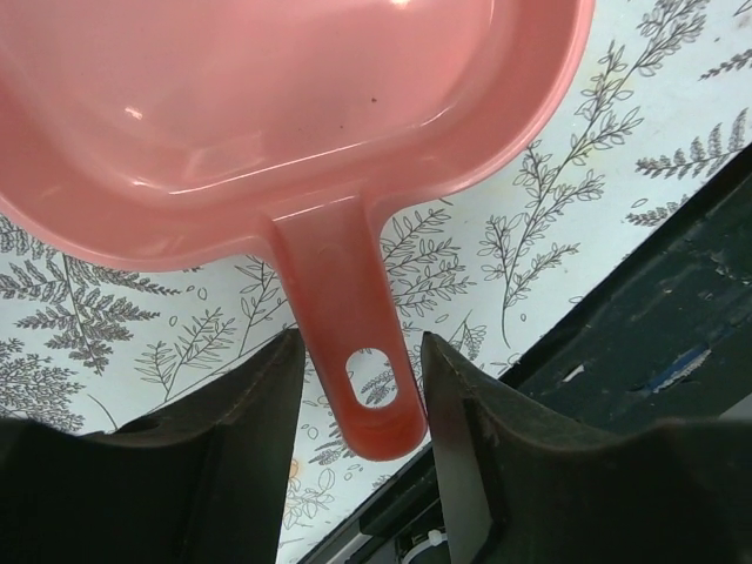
Lateral offset, tool tip to the pink dustpan at (294,106), in inches? Count right as positive.
Answer:
-0.7
How big is the gap between the gripper tips and the dustpan handle at (348,294), in inches?
Answer:
1.2
Need depth of the pink dustpan at (294,106) from the camera. (Unit: inches)
Answer:
4.9
